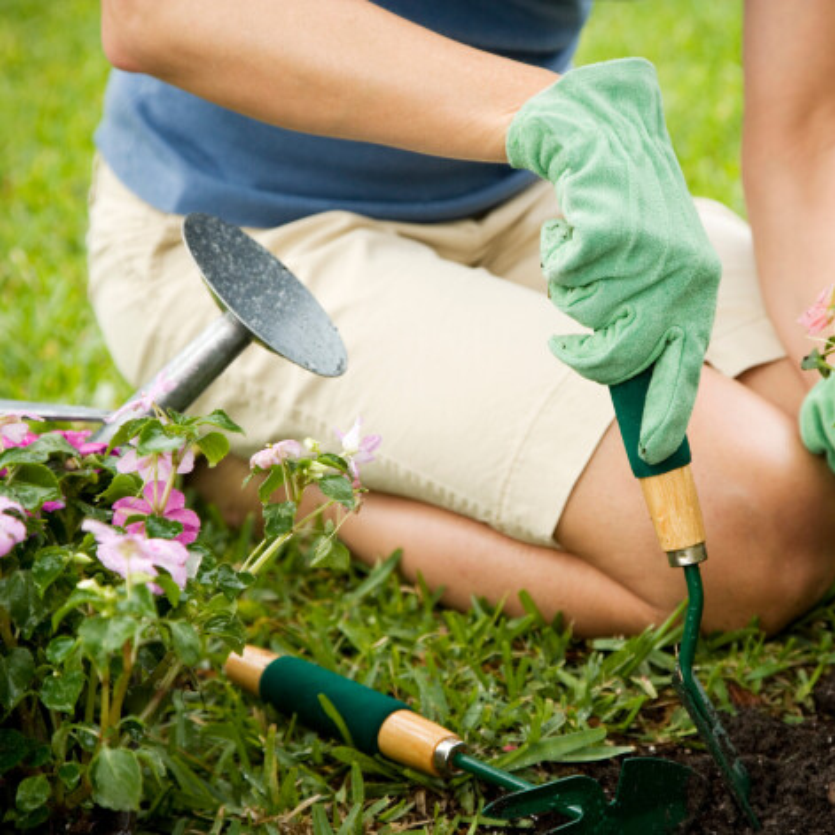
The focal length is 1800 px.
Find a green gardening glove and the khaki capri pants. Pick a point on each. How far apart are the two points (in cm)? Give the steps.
Green gardening glove: pixel (621, 240), depth ≈ 85.0 cm
Khaki capri pants: pixel (408, 346), depth ≈ 105.4 cm
Difference in the image plane ≈ 12.8 cm
Depth difference = 105.4 − 85.0 = 20.4 cm
Distance = √(difference in the image plane² + depth difference²) = √(12.8² + 20.4²) = 24.1 cm
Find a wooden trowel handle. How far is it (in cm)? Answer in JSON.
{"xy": [350, 706], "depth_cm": 92.5}
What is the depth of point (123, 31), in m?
0.931
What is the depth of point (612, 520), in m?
1.024
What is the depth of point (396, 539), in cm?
108.9
